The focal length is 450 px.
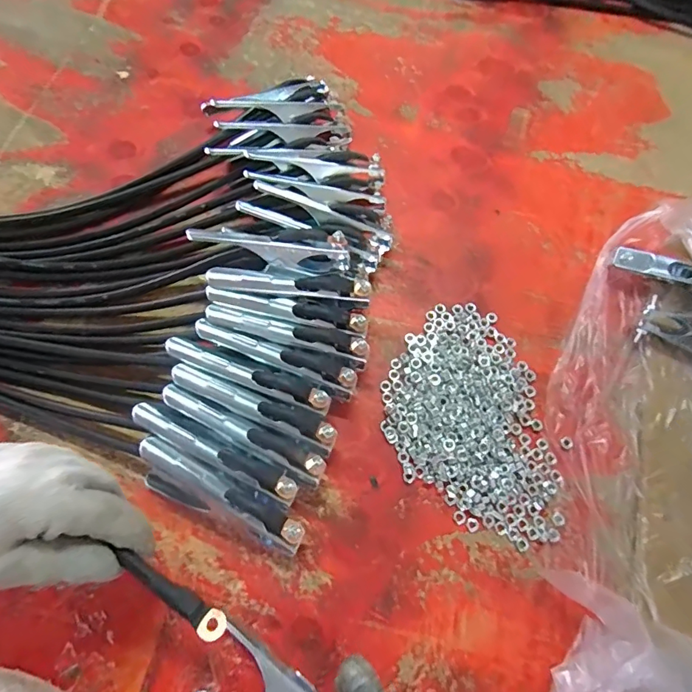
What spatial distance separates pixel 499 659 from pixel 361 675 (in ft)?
0.47

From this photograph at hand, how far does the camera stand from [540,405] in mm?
407

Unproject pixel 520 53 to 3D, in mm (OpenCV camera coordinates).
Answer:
(215, -360, 558)

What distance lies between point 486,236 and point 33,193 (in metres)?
0.48

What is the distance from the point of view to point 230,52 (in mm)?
551

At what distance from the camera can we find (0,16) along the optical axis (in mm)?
562

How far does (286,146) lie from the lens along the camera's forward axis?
463mm

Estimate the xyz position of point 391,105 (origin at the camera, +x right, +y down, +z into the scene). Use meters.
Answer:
(0.053, -0.281, 0.529)

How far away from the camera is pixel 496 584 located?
362mm

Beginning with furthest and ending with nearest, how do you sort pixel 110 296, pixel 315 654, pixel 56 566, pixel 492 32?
pixel 492 32
pixel 110 296
pixel 315 654
pixel 56 566

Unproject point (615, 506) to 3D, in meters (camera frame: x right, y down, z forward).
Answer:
(0.224, 0.133, 0.376)

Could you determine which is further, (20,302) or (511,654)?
(20,302)

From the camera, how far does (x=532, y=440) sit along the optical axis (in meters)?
0.40

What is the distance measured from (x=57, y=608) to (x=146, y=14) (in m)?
0.66

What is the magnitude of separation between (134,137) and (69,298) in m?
0.20

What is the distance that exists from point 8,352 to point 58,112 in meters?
0.30

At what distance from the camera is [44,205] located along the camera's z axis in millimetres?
469

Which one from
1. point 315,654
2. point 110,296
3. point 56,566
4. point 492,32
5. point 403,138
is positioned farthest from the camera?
point 492,32

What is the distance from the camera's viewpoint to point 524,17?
57.6 centimetres

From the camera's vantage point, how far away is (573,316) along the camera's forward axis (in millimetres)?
433

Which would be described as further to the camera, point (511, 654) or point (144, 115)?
point (144, 115)

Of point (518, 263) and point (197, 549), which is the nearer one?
point (197, 549)

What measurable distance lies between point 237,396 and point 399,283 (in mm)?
194
